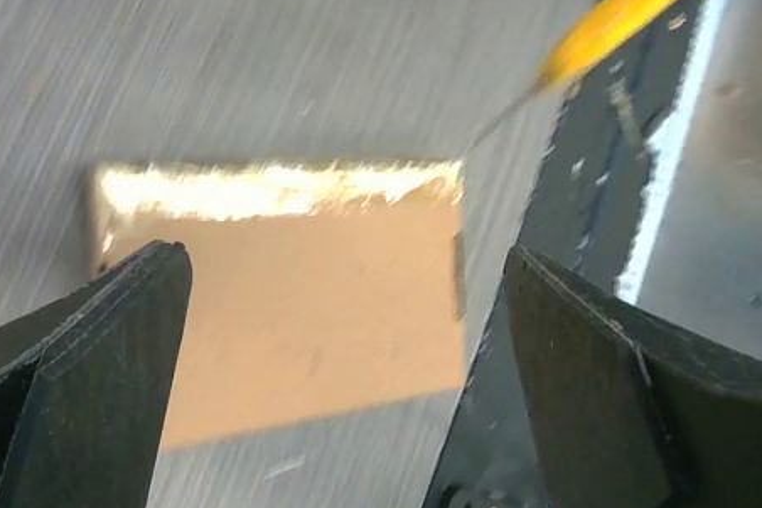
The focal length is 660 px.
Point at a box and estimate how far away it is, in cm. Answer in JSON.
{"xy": [327, 309], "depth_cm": 34.6}
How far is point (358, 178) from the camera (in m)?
0.354
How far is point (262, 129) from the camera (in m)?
0.364
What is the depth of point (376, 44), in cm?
40.0
